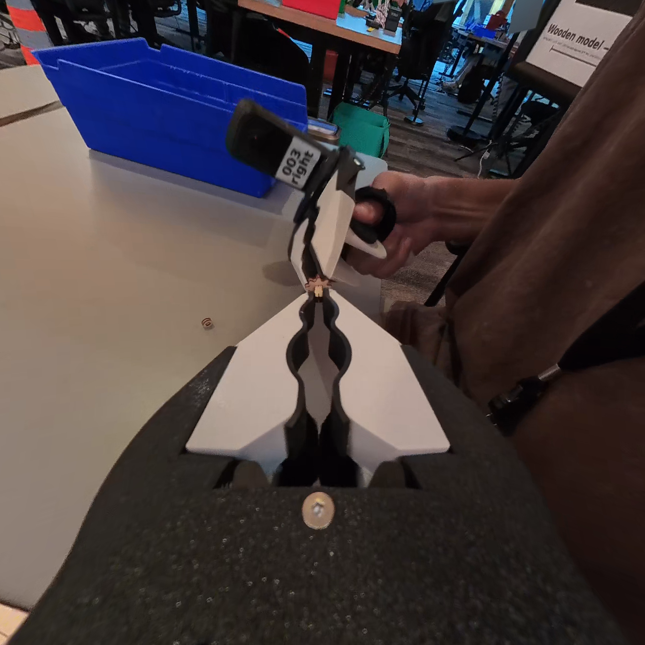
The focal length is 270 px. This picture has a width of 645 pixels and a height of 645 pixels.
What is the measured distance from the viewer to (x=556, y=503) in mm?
168

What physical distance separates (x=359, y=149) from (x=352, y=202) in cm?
231.9

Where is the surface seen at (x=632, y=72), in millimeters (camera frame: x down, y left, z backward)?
(-162, -201, -176)

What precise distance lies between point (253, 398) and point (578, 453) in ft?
0.66

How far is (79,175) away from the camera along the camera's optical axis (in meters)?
0.36

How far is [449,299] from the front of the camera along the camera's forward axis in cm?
33.3

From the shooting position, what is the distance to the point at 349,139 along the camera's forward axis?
2.08 metres

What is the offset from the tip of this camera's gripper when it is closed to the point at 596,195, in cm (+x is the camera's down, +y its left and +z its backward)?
(-7.0, -18.2, -2.7)

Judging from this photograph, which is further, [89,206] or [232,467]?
[89,206]

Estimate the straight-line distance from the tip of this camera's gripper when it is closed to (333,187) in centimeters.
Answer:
8.7

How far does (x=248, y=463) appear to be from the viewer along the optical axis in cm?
6.0

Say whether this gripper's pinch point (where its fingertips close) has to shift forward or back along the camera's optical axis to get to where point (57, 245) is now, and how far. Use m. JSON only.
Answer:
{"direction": "forward", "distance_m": 0.125}

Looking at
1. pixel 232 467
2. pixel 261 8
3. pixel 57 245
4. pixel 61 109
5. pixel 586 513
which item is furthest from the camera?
pixel 261 8

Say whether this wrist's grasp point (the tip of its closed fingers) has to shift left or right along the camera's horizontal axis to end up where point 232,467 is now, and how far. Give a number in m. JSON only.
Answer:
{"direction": "left", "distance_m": 0.020}

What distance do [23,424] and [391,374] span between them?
0.24m

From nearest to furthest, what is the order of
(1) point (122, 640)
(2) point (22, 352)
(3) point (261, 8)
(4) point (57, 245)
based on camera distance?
(1) point (122, 640), (2) point (22, 352), (4) point (57, 245), (3) point (261, 8)

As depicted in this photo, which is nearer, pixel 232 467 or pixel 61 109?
pixel 232 467

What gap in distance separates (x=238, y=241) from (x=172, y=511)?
322 millimetres

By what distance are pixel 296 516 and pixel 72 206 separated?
429 mm

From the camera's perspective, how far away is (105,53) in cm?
39.3

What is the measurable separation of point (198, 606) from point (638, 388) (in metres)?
0.21

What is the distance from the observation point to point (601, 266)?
0.18m

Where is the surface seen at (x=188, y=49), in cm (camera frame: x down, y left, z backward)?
(-318.0, 156.2, -314.9)

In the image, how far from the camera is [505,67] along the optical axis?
10.649ft

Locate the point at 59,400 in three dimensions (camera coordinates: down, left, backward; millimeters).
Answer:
(55, 186, -191)

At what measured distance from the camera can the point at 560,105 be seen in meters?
0.40

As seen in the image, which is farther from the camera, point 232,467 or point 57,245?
point 57,245
